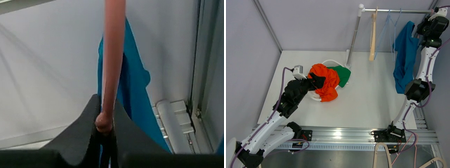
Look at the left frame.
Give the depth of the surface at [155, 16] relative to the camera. 36.1 cm
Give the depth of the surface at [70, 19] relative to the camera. 34.3 cm
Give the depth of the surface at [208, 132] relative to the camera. 55.4 cm
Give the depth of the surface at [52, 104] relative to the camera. 51.1 cm
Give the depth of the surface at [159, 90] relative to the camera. 53.6 cm
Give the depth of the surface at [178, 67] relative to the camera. 47.3 cm
